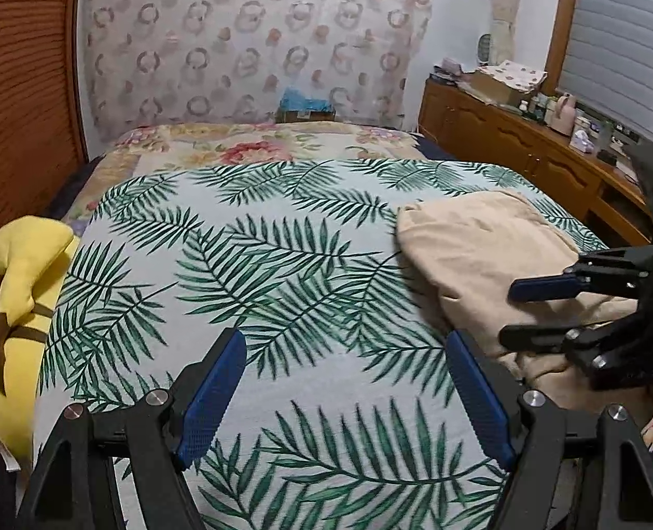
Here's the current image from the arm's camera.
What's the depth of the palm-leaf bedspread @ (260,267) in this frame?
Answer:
0.26 m
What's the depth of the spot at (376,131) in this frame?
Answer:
1.44 m
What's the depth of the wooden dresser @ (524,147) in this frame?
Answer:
1.32 m
